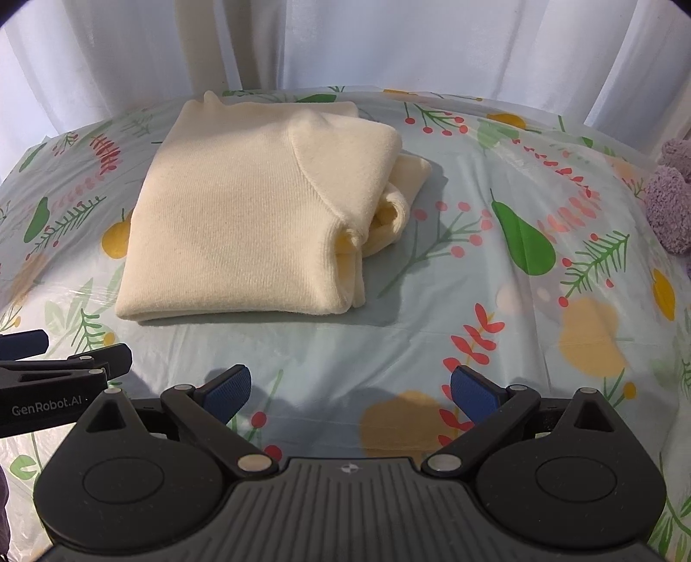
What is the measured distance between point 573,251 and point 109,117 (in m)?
0.700

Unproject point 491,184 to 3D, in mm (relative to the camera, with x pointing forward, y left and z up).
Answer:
(290, -143, 110)

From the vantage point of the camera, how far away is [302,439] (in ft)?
0.597

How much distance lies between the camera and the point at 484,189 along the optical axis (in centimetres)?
28.7

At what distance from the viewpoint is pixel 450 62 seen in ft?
1.212

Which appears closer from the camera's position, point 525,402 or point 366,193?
point 525,402

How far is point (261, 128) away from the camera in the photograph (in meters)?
0.269

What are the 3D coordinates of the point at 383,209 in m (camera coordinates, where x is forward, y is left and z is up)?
(0.226, -0.024, 0.060)

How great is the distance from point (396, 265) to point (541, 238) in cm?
14.9

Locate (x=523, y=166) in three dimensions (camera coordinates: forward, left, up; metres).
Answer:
(0.299, -0.192, 0.140)

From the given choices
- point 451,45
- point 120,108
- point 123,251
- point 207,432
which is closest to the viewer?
point 207,432

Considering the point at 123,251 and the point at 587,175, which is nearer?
the point at 123,251

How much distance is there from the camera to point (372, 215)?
0.213 metres

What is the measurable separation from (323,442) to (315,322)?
8.0 cm

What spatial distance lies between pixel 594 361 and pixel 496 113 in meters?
0.378

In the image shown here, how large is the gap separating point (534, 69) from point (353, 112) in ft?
1.017

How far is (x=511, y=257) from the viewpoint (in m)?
0.248

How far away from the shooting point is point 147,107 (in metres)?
0.370

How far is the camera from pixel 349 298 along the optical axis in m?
0.201

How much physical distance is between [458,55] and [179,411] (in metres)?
0.512

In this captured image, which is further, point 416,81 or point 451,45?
point 416,81

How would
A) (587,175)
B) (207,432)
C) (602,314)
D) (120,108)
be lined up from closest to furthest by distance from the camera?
(207,432) → (602,314) → (587,175) → (120,108)

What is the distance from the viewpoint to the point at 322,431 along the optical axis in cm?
18.5
